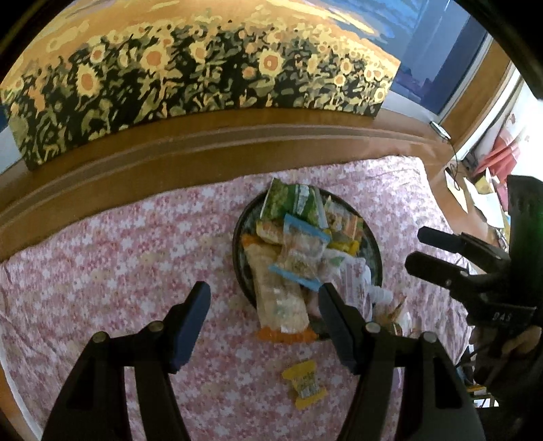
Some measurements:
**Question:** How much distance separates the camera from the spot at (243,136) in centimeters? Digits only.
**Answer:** 18.3

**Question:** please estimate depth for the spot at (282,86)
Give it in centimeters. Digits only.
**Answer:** 18.4

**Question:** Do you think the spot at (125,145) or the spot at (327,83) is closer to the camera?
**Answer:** spot at (125,145)

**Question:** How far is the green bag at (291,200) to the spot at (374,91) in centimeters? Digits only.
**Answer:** 23.0

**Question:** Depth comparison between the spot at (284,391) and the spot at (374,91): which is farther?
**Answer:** spot at (374,91)

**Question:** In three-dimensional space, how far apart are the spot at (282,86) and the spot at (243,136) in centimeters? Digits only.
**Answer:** 7.8

